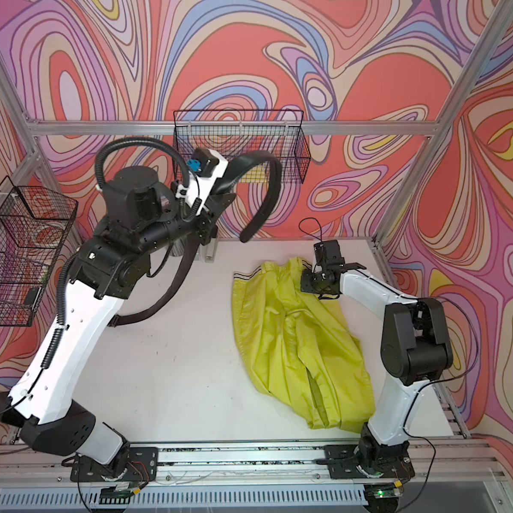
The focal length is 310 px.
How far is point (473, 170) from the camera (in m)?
0.812
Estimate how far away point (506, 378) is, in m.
0.729
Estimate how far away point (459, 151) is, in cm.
85.7
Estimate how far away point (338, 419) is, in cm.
76.3
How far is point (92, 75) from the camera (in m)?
0.828
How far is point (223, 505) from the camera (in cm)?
70.9
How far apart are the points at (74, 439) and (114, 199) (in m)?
0.335
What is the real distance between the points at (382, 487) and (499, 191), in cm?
74.2
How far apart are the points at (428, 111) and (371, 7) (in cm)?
33.9
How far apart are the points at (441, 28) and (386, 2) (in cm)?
15.8
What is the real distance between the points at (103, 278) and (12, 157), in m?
0.710
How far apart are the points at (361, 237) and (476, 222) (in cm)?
48.1
